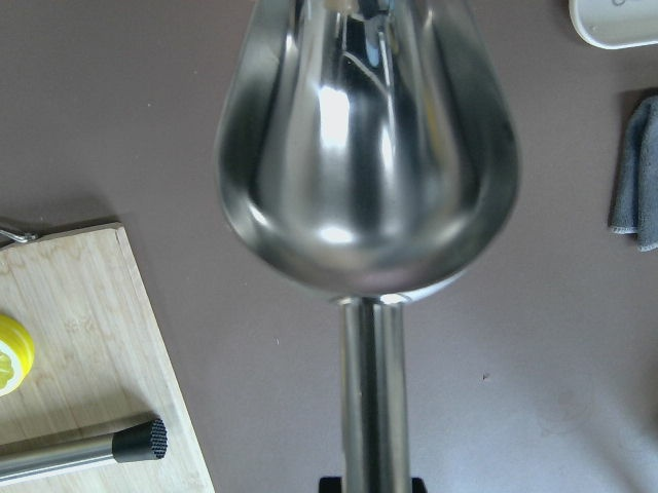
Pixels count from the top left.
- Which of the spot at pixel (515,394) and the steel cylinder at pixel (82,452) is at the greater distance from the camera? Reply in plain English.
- That would be the spot at pixel (515,394).
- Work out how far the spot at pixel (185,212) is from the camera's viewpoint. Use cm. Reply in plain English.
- 36 centimetres or so.
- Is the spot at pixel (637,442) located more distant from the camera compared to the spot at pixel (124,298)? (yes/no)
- Yes
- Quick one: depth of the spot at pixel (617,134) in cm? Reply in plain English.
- The spot at pixel (617,134) sits about 37 centimetres away.
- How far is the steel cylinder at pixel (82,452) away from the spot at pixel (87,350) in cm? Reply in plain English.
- They're about 8 centimetres apart.
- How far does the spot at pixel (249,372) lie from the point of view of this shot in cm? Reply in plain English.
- I'd say 41 centimetres.
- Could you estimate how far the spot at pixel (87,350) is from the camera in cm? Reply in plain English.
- Maybe 37 centimetres.
